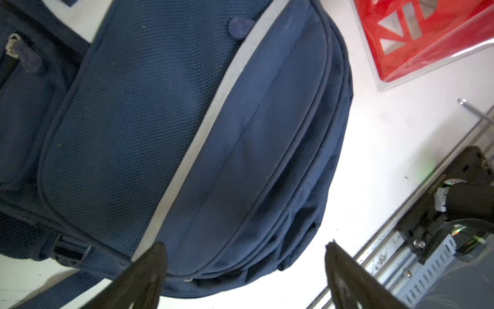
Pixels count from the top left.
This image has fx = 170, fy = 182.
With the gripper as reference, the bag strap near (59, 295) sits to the left.
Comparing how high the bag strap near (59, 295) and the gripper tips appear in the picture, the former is lower.
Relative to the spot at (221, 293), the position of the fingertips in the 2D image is higher.
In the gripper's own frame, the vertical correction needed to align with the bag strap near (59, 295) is 13.7 cm down.
